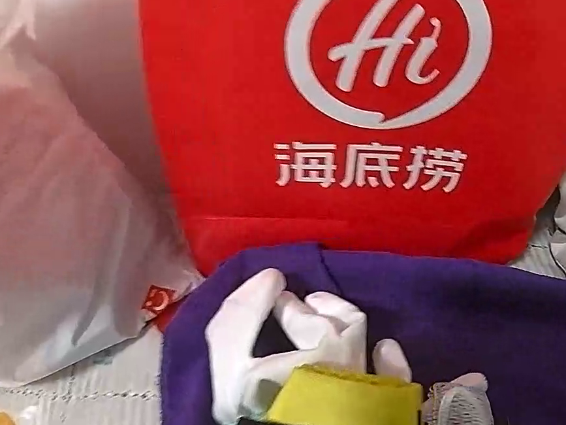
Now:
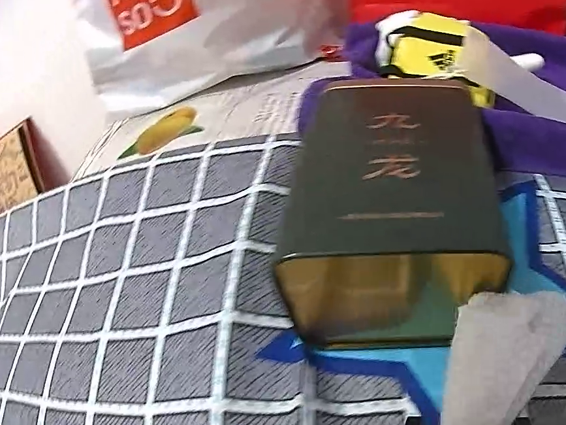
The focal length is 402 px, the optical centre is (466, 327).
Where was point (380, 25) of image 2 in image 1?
[209, 347]
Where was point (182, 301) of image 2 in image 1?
out of view
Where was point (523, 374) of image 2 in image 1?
out of view
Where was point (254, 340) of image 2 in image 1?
out of view
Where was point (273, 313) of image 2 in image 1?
out of view
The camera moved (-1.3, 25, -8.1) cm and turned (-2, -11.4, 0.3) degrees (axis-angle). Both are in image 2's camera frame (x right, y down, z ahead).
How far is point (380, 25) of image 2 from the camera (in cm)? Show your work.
Match in image 1: (209, 347)
Lens distortion: too large to triangulate
Estimated depth ≈ 25.5 cm
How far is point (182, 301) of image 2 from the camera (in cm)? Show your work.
Match in image 1: out of view, so can't triangulate
Estimated depth ≈ 16.0 cm
